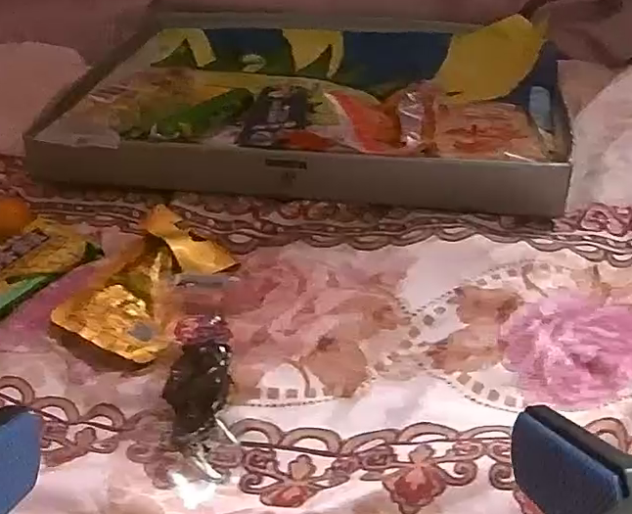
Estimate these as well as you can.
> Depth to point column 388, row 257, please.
About 40.6 centimeters
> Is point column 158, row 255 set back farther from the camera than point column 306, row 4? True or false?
False
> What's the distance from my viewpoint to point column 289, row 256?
About 41.3 centimeters
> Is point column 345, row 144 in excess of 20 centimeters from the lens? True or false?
True
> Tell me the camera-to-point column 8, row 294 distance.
About 38.3 centimeters
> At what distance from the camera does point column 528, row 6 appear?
About 63.3 centimeters
